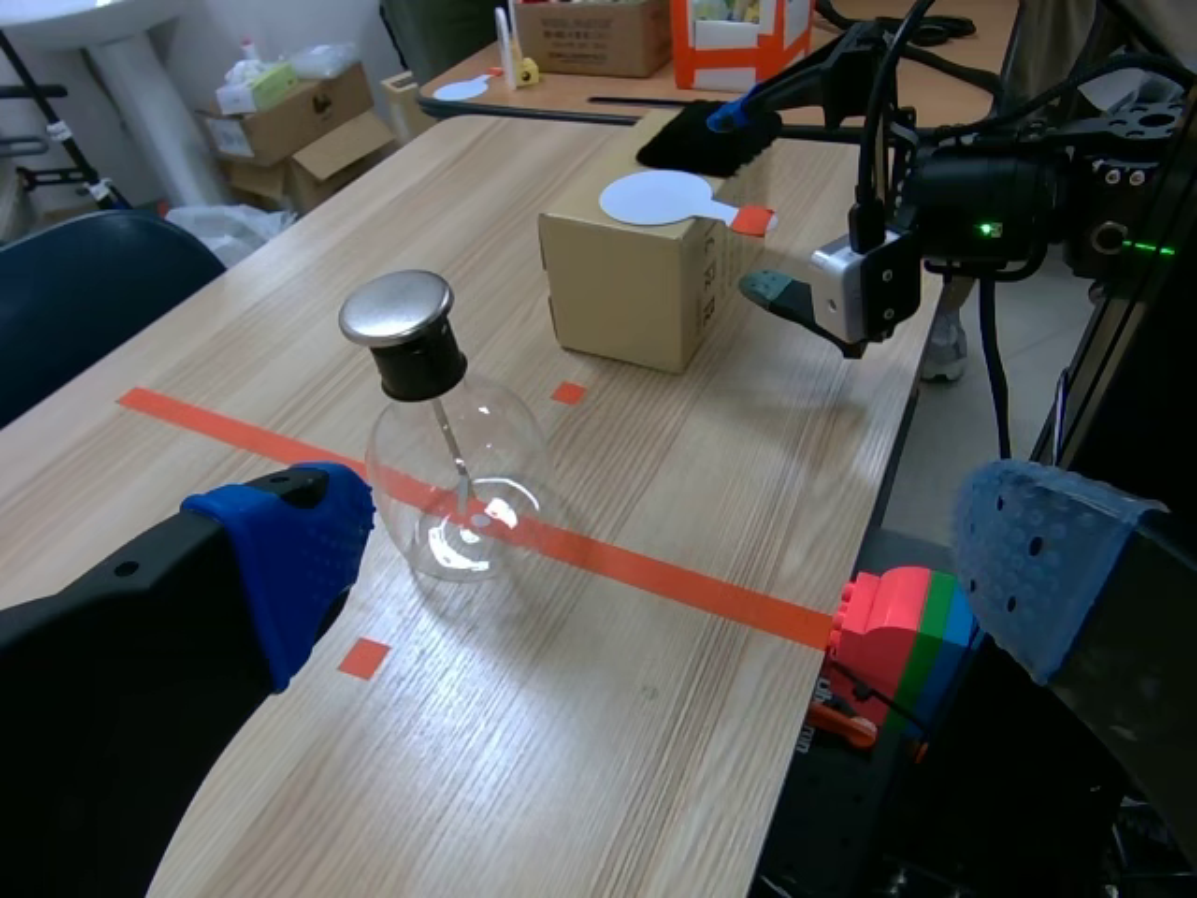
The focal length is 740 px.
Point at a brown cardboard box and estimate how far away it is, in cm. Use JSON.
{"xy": [259, 139], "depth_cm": 202.6}
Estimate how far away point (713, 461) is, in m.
0.440
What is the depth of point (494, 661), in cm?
36.3
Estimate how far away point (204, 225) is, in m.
1.998
